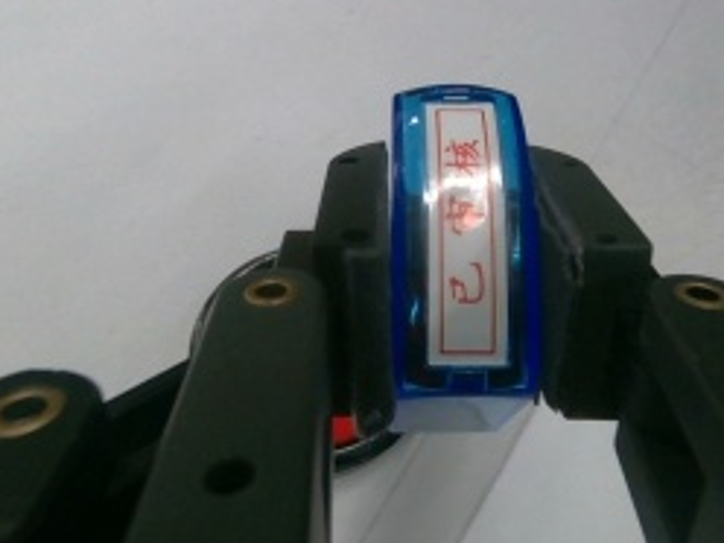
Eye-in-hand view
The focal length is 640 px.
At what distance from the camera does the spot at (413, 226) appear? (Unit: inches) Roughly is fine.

4 in

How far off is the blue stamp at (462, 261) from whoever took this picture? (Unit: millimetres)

98 mm

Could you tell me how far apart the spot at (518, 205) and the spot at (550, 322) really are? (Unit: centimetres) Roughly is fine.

2 cm

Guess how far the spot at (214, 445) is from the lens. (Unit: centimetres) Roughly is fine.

6 cm

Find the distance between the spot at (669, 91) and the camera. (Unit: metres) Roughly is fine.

0.26 m

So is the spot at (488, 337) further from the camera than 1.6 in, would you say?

yes

